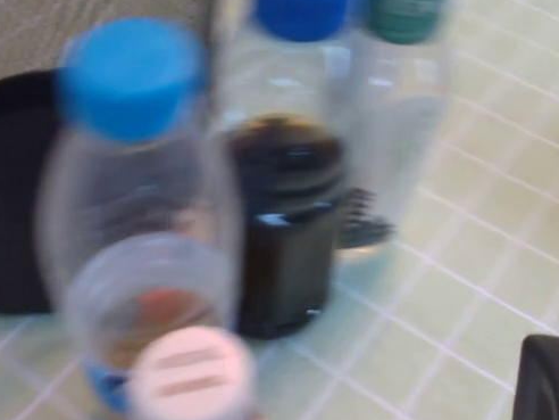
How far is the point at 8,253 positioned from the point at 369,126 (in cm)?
21.8

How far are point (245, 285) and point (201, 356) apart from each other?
148 mm

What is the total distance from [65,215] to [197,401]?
0.234 ft

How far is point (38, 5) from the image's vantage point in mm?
540

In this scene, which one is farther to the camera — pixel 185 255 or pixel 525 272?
pixel 525 272

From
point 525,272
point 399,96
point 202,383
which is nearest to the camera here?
point 202,383

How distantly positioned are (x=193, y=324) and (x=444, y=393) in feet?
0.575

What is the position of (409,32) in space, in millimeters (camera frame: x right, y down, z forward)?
(57, -78, 304)

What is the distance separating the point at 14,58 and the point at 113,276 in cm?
34.8

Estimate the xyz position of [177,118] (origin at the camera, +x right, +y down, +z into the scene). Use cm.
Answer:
(-2.7, -2.4, 18.7)

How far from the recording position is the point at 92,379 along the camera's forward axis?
279 millimetres

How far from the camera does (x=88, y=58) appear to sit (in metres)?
0.177

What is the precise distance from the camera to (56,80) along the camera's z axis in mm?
496

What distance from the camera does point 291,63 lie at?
0.838 feet

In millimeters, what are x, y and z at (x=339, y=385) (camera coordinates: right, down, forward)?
(32, 94, 365)

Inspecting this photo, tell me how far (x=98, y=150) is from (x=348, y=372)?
22.5 cm

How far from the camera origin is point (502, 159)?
0.472 m

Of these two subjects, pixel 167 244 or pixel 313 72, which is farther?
pixel 313 72

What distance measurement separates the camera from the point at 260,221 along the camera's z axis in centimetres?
29.8

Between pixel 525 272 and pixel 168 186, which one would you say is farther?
pixel 525 272

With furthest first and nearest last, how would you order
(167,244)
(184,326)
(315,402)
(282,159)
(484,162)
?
(484,162) → (315,402) → (282,159) → (184,326) → (167,244)

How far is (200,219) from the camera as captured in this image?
219 millimetres

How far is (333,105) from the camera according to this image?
27.6 cm
